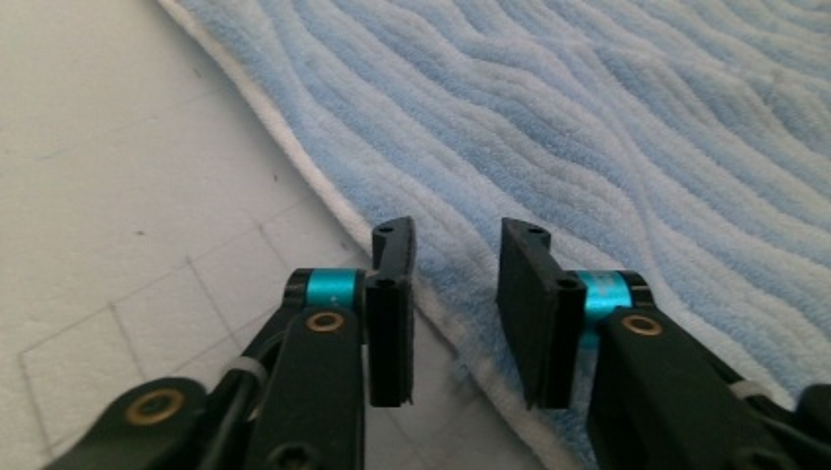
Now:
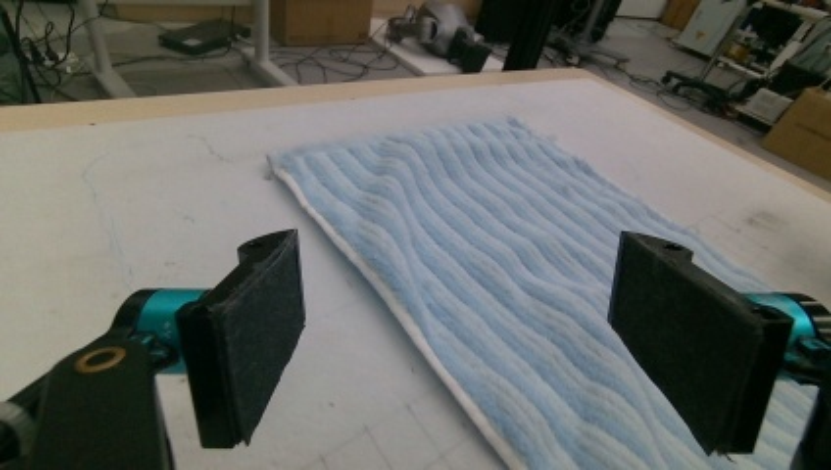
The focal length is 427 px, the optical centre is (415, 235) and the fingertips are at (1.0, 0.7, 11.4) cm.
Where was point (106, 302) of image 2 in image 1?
out of view
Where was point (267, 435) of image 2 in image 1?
[29, 280]
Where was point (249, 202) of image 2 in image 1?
out of view
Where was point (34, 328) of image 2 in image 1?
out of view
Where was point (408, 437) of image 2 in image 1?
[252, 266]
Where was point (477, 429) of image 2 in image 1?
[361, 249]
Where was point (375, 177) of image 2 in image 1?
out of view
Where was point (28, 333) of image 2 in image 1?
out of view
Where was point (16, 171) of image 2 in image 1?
out of view
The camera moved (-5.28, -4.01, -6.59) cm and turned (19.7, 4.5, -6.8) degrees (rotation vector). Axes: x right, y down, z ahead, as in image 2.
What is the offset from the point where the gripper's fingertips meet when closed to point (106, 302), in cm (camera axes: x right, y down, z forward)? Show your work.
Same point in image 1: out of view, so can't triangulate
Depth ≈ 18.4 cm
Right of the camera ≈ -13.5 cm
Down from the camera ≈ 2.9 cm
From the fingertips = (right, down, depth) - fingertips = (-13.5, 2.9, 18.4) - (1.0, 0.7, 11.4) = (-14.5, 2.2, 7.0) cm
Is that point where the fingertips would close? no
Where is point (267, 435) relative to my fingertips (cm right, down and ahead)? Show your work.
Same point in image 1: (29, 280)
Lens distortion: small
Without the rotation = (29, 280) rotated by (-19.7, -4.5, 6.8) degrees = (-88, 392)
Shift in x = -88 - 267 = -355 px
Pixels from centre = -88 - 415 = -503 px
Depth = (focal length × move right - pixels from centre × move ahead) / shift = (427 × (-5.28) - (-503) × (-6.59)) / (-355) = (-2254.56 - 3314.77) / (-355) = -5569.33 / (-355) = 15.7 cm
Right of the camera = (x - centre x) × depth / focal length = (267 - 415) × 15.7 / 427 = -5.4 cm
Down from the camera = (y - centre y) × depth / focal length = (435 - 235) × 15.7 / 427 = 7.4 cm
From the fingertips = (right, down, depth) - fingertips = (-5.4, 7.4, 15.7) - (1.0, 0.7, 11.4) = (-6.4, 6.7, 4.3) cm
Is that point where the fingertips would close? no
